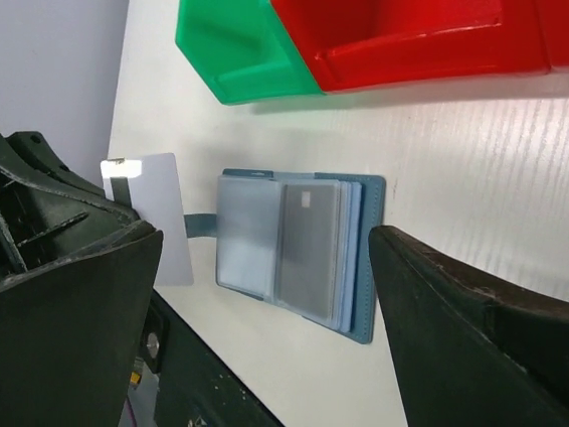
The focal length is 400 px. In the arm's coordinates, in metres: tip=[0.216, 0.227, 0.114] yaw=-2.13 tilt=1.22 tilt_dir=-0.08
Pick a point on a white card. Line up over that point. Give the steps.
White card: at (157, 205)
Going straight down, the gripper lands at: (422, 232)
Offset right in the image ≈ -0.121 m
Offset up in the image ≈ 0.015 m
Image right, in the arm's axes = (cos(yaw), sin(yaw)) = (cos(-2.13), sin(-2.13)) = (-0.531, -0.848)
Image up, in the arm's axes = (-sin(yaw), cos(yaw)) = (0.848, -0.531)
Move = offset right × image right + offset up × image up = -0.121 × (-0.531, -0.848) + 0.015 × (0.848, -0.531) = (0.077, 0.095) m
New position = tip + move = (0.216, 0.227) + (0.077, 0.095) = (0.293, 0.322) m
Distance to move = √(0.077² + 0.095²) = 0.122 m
Lined up before the move (within 0.02 m)? 0.122 ≥ 0.02, so no
